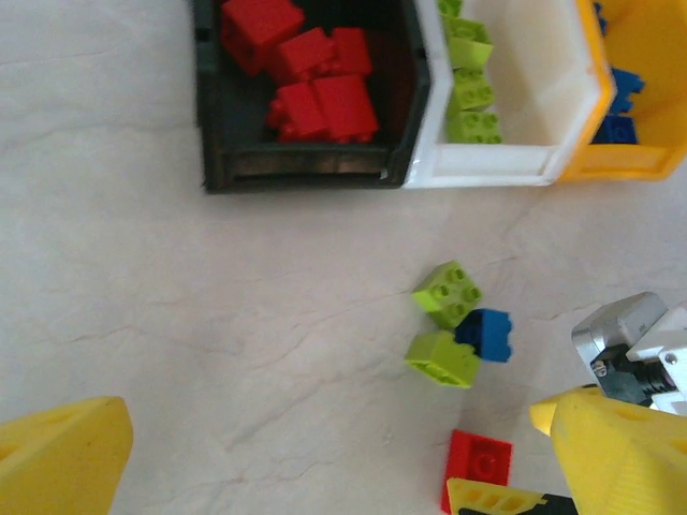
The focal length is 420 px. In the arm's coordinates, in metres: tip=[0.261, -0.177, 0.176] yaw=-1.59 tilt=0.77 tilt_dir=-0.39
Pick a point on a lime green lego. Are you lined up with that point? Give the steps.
Lime green lego: pixel (449, 362)
Where the gripper would land if lowered vertically: (244, 388)
Offset right in the image: about 0.112 m
Offset up in the image: about 0.014 m
Image right, in the arm's axes = (cos(yaw), sin(yaw)) = (cos(-1.59), sin(-1.59)) = (-0.019, -1.000)
Image up, in the arm's axes = (-sin(yaw), cos(yaw)) = (1.000, -0.019)
Move = offset right * image right + offset up * image up = 0.112 * (-0.019, -1.000) + 0.014 * (1.000, -0.019) = (0.012, -0.112) m
New position = tip + move = (0.261, -0.177) + (0.012, -0.112) = (0.273, -0.289) m
Length of the move = sqrt(0.012^2 + (-0.112)^2) = 0.113 m
Lined up (within 0.02 m)? 0.113 >= 0.02, so no
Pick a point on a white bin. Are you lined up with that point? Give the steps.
White bin: pixel (540, 67)
Where the gripper would land if lowered vertically: (244, 388)
Offset right in the image: about 0.183 m
Offset up in the image: about 0.212 m
Image right, in the arm's axes = (cos(yaw), sin(yaw)) = (cos(-1.59), sin(-1.59)) = (-0.019, -1.000)
Image up, in the arm's axes = (-sin(yaw), cos(yaw)) = (1.000, -0.019)
Move = offset right * image right + offset up * image up = 0.183 * (-0.019, -1.000) + 0.212 * (1.000, -0.019) = (0.209, -0.187) m
New position = tip + move = (0.261, -0.177) + (0.209, -0.187) = (0.470, -0.364) m
Length of the move = sqrt(0.209^2 + (-0.187)^2) = 0.280 m
Lined up (within 0.02 m)? 0.280 >= 0.02, so no
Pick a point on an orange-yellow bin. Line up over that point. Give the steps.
Orange-yellow bin: pixel (645, 42)
Where the gripper would land if lowered vertically: (244, 388)
Offset right in the image: about 0.296 m
Offset up in the image: about 0.262 m
Image right, in the arm's axes = (cos(yaw), sin(yaw)) = (cos(-1.59), sin(-1.59)) = (-0.019, -1.000)
Image up, in the arm's axes = (-sin(yaw), cos(yaw)) = (1.000, -0.019)
Move = offset right * image right + offset up * image up = 0.296 * (-0.019, -1.000) + 0.262 * (1.000, -0.019) = (0.256, -0.301) m
New position = tip + move = (0.261, -0.177) + (0.256, -0.301) = (0.517, -0.478) m
Length of the move = sqrt(0.256^2 + (-0.301)^2) = 0.395 m
Lined up before moving (within 0.02 m)? 0.395 >= 0.02, so no
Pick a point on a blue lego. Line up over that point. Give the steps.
Blue lego: pixel (485, 327)
Where the gripper would land if lowered vertically: (244, 388)
Offset right in the image: about 0.139 m
Offset up in the image: about 0.035 m
Image right, in the arm's axes = (cos(yaw), sin(yaw)) = (cos(-1.59), sin(-1.59)) = (-0.019, -1.000)
Image up, in the arm's axes = (-sin(yaw), cos(yaw)) = (1.000, -0.019)
Move = offset right * image right + offset up * image up = 0.139 * (-0.019, -1.000) + 0.035 * (1.000, -0.019) = (0.032, -0.140) m
New position = tip + move = (0.261, -0.177) + (0.032, -0.140) = (0.293, -0.317) m
Length of the move = sqrt(0.032^2 + (-0.140)^2) = 0.144 m
Lined up before moving (within 0.02 m)? 0.144 >= 0.02, so no
